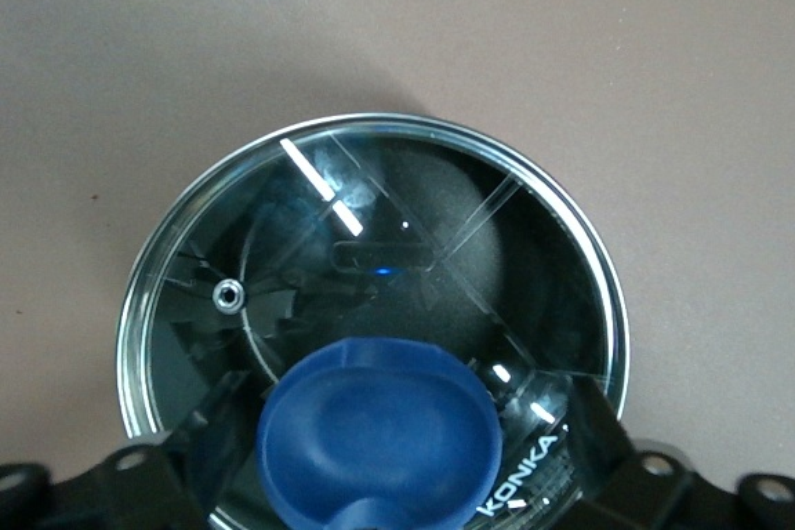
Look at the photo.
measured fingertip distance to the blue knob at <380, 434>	1 inch
